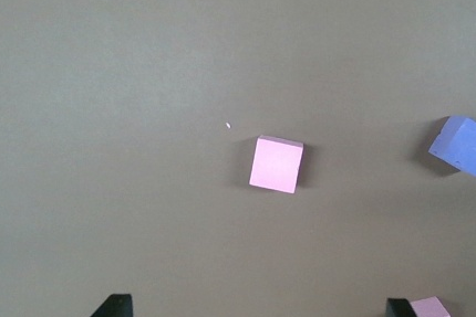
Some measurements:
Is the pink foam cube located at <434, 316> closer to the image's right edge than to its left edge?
Yes
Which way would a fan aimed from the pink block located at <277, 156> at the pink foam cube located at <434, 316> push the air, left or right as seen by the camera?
Right
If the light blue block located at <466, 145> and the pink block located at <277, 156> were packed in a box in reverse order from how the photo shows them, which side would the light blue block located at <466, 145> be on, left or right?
Left
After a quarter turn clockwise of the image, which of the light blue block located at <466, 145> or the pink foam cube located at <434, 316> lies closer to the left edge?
The pink foam cube
